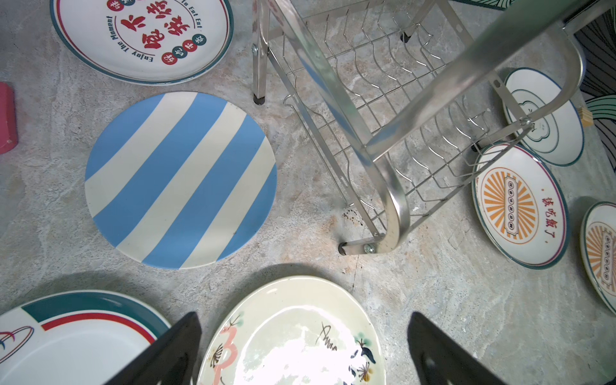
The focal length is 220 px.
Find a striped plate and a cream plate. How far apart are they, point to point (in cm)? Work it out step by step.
Striped plate: at (180, 170), depth ~ 25.8 cm
Cream plate: at (298, 334), depth ~ 24.9 cm
Offset across the image ~ 22.7 cm
Depth offset = 25.8 - 24.9 = 0.9 cm
Distance = sqrt(offset across the image**2 + depth offset**2) = sqrt(22.7**2 + 0.9**2) = 22.7 cm
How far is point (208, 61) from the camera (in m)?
0.285
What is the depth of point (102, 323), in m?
0.209
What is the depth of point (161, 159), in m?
0.256
